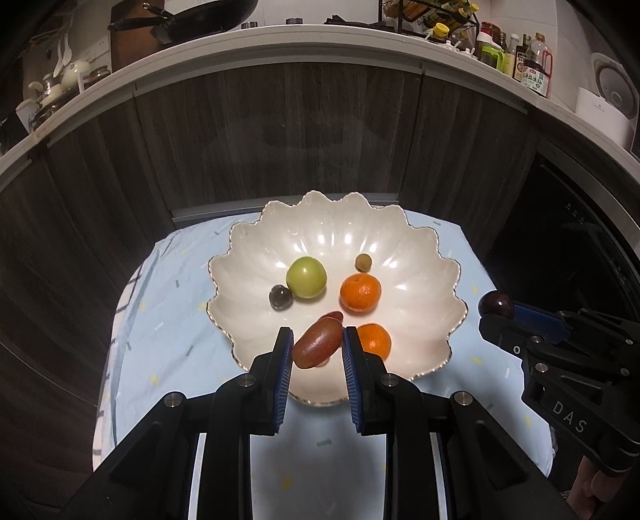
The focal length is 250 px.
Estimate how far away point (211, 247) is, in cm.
37.0
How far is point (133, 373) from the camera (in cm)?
22.1
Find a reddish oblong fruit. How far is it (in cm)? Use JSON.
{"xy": [318, 344], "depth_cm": 11.2}
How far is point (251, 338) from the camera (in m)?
0.242
